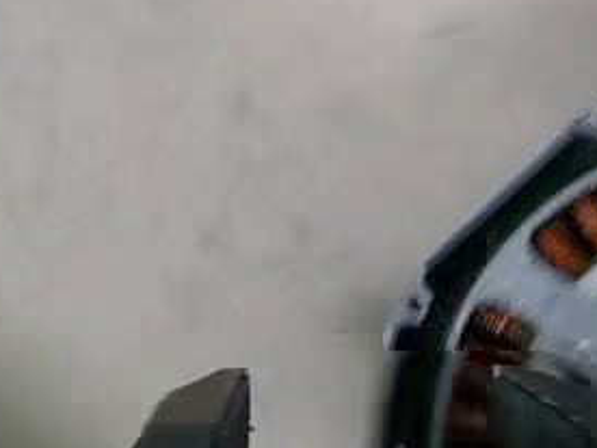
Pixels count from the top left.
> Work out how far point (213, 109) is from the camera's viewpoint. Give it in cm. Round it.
16
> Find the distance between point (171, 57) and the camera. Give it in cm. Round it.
16
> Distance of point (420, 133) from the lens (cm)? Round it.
15
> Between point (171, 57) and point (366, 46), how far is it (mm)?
37
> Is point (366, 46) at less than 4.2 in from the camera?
No
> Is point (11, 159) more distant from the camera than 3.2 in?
Yes
